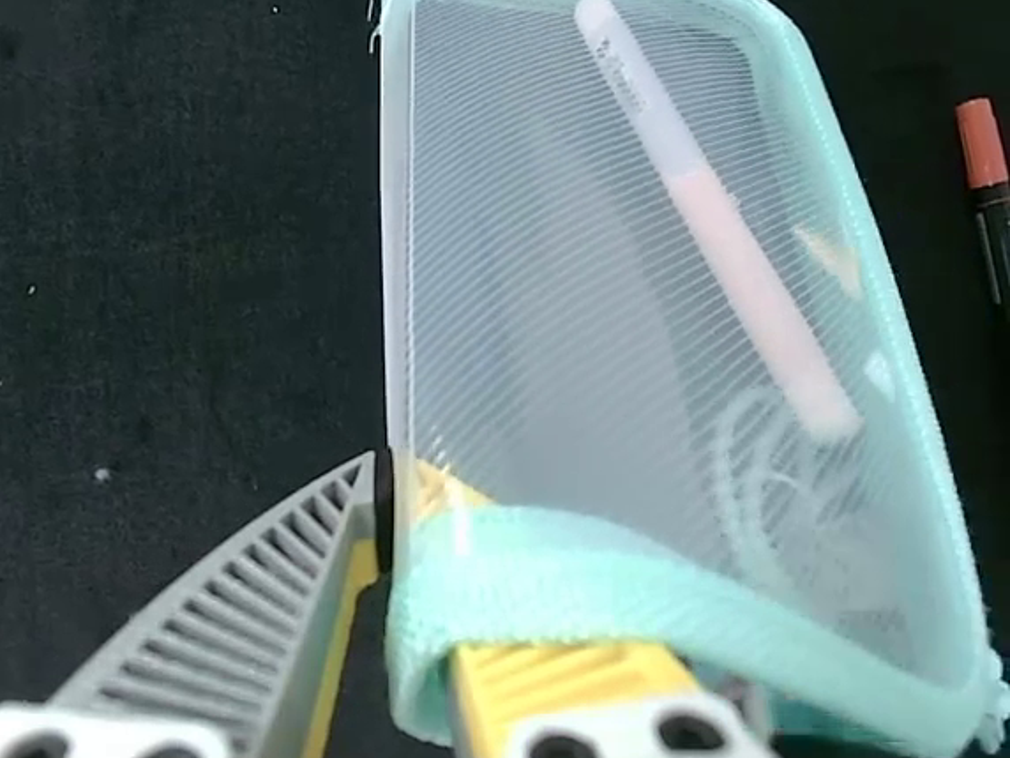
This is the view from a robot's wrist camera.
| the pink pen overall length | 12.2 centimeters |
| depth to the pink pen | 18.0 centimeters |
